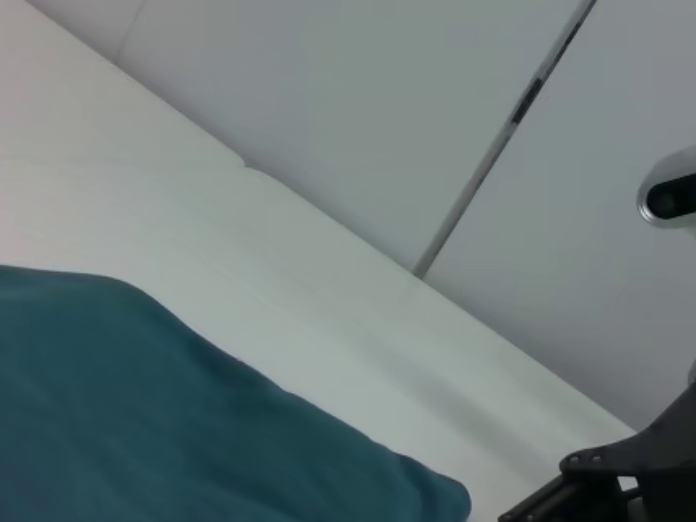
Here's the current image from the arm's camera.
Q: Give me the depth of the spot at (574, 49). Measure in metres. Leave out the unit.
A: 0.794
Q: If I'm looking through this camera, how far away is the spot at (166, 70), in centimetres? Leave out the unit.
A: 93.7
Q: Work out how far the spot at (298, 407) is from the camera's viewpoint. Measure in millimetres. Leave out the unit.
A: 491
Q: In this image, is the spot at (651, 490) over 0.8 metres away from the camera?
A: No.
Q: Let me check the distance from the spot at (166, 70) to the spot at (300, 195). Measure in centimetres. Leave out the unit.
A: 18.1
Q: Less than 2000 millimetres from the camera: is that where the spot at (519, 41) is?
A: Yes.
